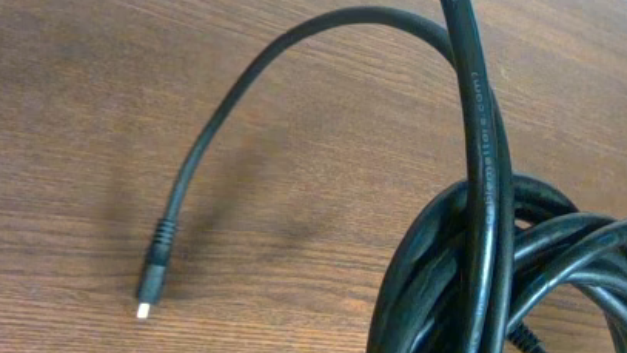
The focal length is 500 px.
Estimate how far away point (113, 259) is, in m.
0.246
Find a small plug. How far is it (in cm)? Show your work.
Pixel: (160, 248)
Endpoints: (143, 317), (166, 220)
Size in the image = sqrt((166 - 143)^2 + (317 - 220)^2) = 100 px
Real size: about 5.0 cm
Distance = focal length * real size / size in the image = 500 * 5.0 / 100 = 25.0 cm
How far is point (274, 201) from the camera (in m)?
0.297
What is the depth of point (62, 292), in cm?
23.0
